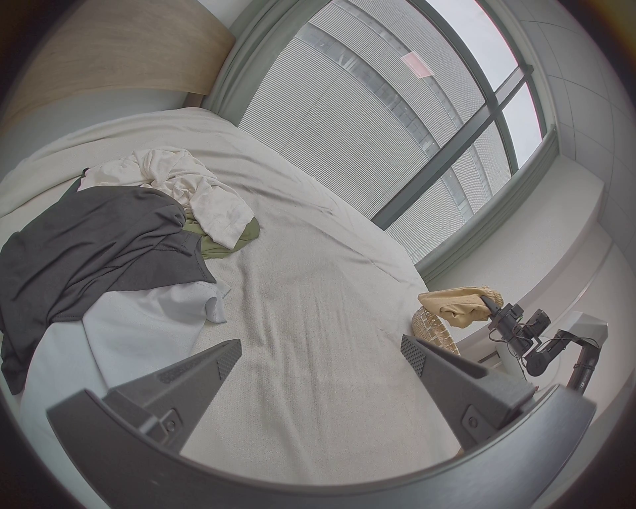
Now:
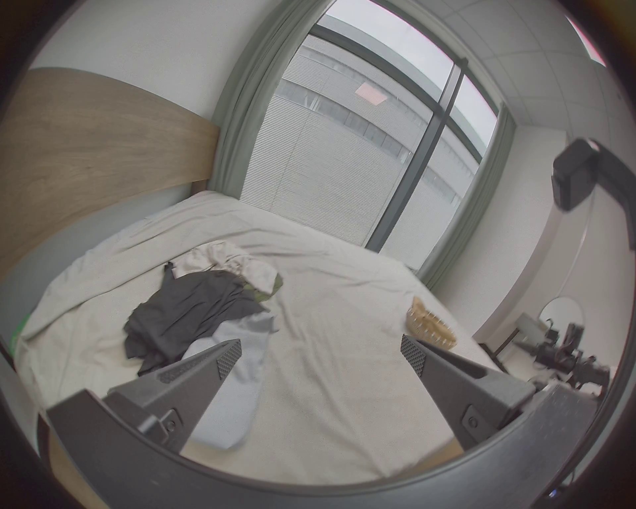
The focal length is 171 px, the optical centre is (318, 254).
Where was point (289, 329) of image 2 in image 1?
[246, 321]
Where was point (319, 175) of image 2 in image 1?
[342, 121]
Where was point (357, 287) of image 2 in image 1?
[363, 266]
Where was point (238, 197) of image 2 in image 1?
[235, 124]
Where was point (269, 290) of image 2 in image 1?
[231, 242]
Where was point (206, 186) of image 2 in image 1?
[202, 103]
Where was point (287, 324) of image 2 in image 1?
[245, 311]
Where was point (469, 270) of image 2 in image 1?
[470, 279]
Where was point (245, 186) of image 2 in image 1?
[246, 116]
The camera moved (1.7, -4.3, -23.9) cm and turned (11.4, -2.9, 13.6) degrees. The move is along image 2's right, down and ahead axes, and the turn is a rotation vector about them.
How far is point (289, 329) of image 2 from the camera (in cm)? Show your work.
Match in image 1: (246, 321)
Lens distortion: small
With the camera's turn undone = (246, 321) rotated by (-11.4, 2.9, -13.6) degrees = (272, 378)
Shift in y = 378 - 329 = 49 px
Pixels from centre = 378 - 254 = 124 px
Depth = (focal length · move down - pixels from centre · move ahead) / shift = (171 · (-4.3) - 124 · (-23.9)) / 49 = (-735.3 - (-2963.6)) / 49 = 2228.3 / 49 = 45.5 cm
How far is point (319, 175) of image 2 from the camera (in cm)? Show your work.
Match in image 1: (342, 121)
Lens distortion: too large to triangulate
Depth ≈ 136.5 cm
